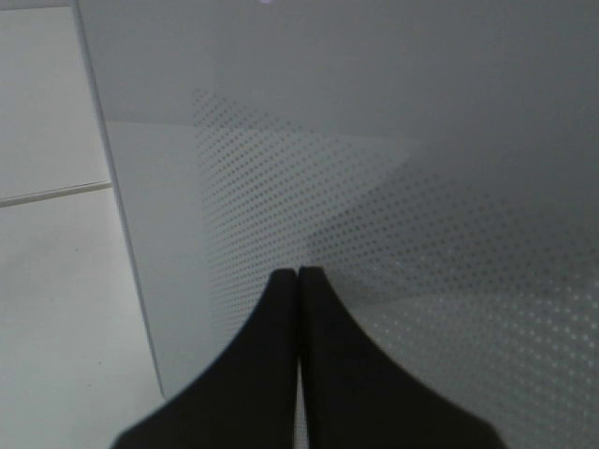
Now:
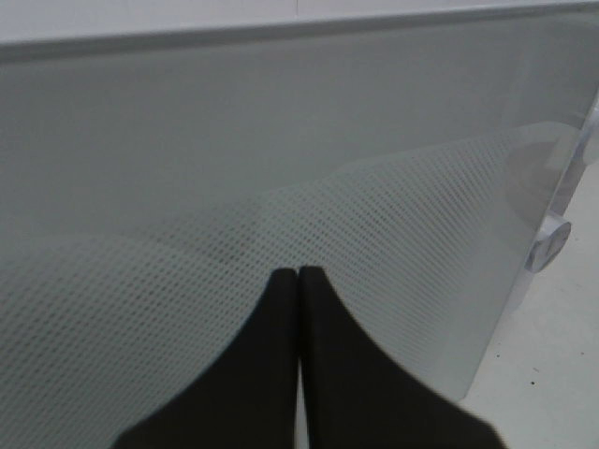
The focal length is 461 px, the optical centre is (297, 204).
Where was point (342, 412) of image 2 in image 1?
on the gripper
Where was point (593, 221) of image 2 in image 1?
out of view
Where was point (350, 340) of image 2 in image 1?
on the gripper
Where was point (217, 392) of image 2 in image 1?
on the gripper
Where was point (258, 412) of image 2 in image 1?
on the gripper
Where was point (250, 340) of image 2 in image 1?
on the gripper
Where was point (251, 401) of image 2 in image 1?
on the gripper
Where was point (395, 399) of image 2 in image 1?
on the gripper
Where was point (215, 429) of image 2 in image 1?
on the gripper
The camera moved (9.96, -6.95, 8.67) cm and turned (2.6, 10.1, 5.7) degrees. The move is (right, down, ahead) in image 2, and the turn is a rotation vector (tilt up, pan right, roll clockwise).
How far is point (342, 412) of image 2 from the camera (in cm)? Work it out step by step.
Same point in image 1: it moves with the camera, so can't triangulate
Estimated depth ≈ 6.0 cm
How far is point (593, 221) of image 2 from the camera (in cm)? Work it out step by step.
Same point in image 1: out of view, so can't triangulate
Estimated depth ≈ 46.8 cm
